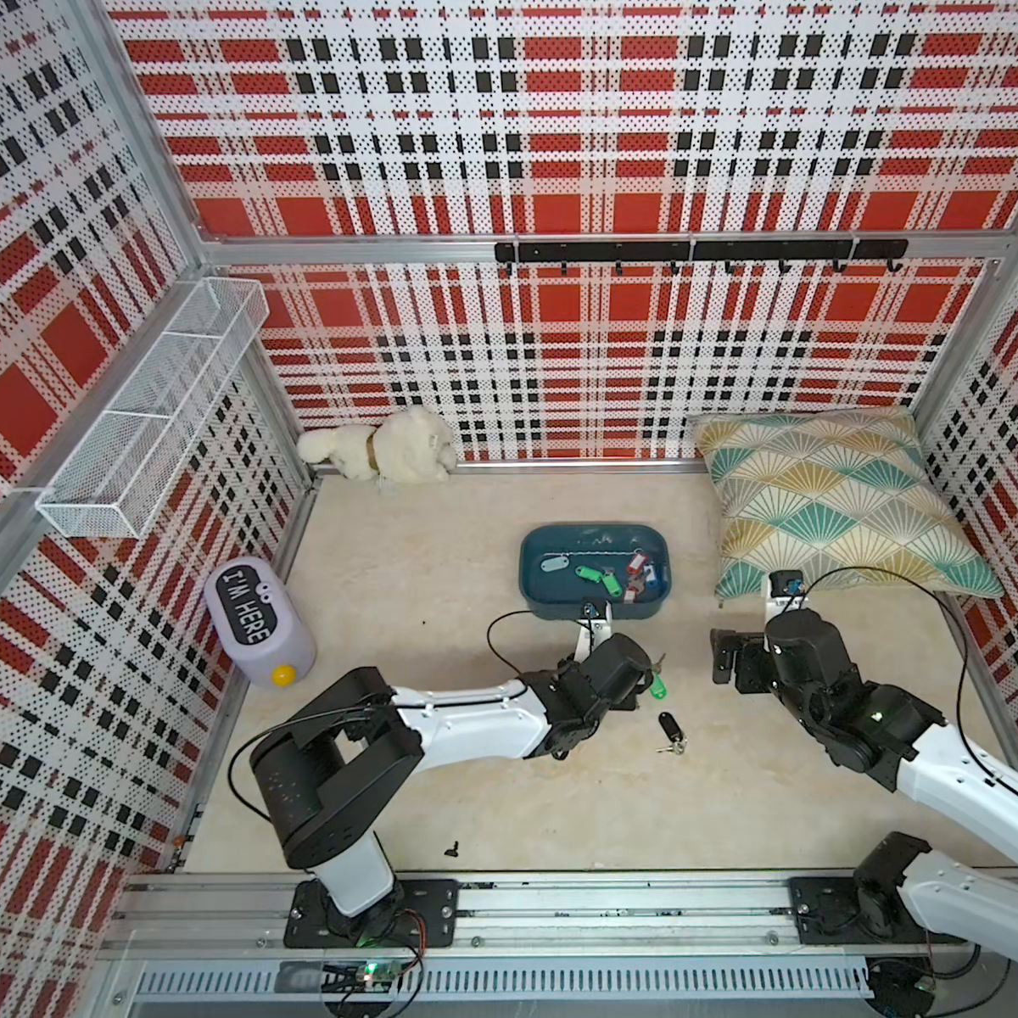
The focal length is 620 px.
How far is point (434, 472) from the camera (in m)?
1.165
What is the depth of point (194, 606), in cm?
92.4
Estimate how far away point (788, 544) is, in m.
0.951
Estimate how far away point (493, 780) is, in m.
0.874
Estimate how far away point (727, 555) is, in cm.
98.2
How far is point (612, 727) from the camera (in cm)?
90.6
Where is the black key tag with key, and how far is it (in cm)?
(670, 727), 90.2 cm
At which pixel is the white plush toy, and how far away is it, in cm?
(411, 447), 112.9 cm
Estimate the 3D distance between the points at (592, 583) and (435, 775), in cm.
38.6
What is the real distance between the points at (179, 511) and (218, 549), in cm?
10.7
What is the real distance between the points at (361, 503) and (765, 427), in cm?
76.2
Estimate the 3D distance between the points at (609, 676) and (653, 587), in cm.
39.1
